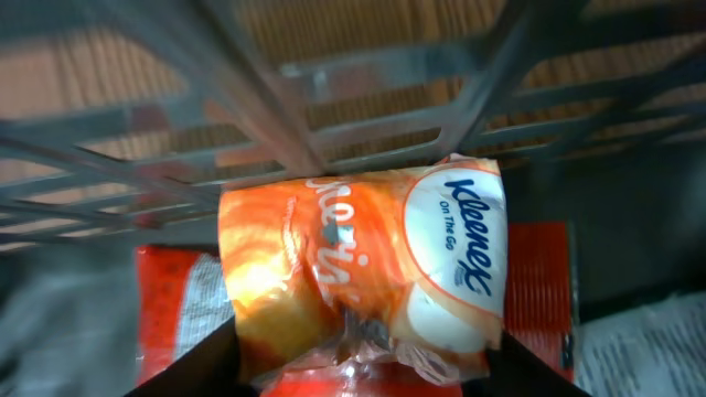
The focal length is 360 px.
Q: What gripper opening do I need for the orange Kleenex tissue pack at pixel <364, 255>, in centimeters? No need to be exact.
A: around 6 cm
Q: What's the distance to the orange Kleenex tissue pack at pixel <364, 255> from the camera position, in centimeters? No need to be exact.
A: around 8 cm
